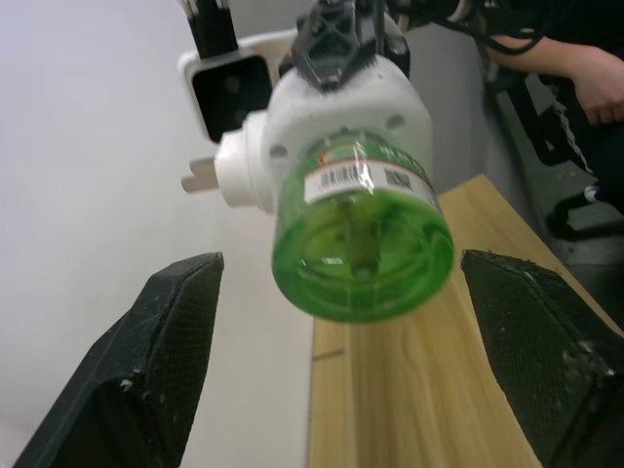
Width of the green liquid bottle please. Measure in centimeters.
4.2 centimeters

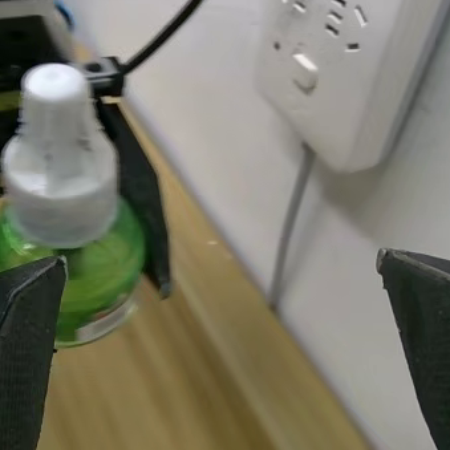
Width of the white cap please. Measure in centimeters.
2.8 centimeters

